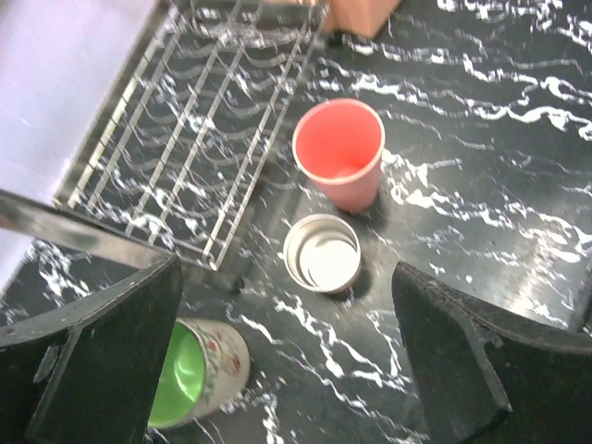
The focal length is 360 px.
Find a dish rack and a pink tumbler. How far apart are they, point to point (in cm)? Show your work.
Dish rack: pixel (165, 171), depth ≈ 55.1 cm
Pink tumbler: pixel (338, 143), depth ≈ 40.1 cm
Offset in the image plane ≈ 24.3 cm
Depth offset = 55.1 − 40.1 = 15.0 cm
Total distance = √(offset in the image plane² + depth offset²) = √(24.3² + 15.0²) = 28.6 cm
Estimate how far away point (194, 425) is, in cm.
43.2
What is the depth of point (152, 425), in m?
0.33
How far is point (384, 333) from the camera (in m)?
0.40
